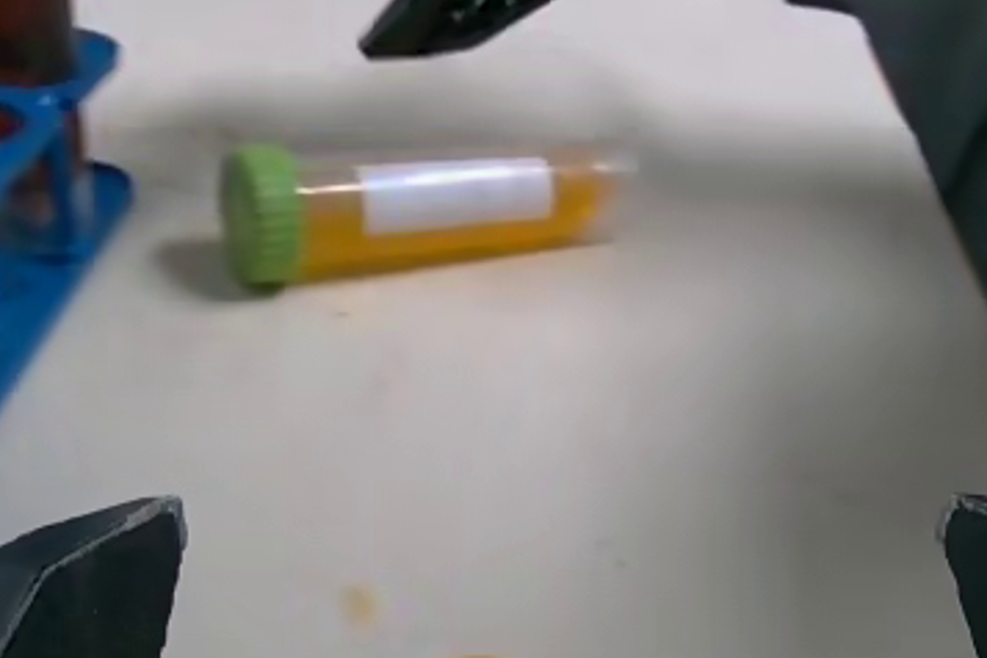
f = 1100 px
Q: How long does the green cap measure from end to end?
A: 3.5 cm
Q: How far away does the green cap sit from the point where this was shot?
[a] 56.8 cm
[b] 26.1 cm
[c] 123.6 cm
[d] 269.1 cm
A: b
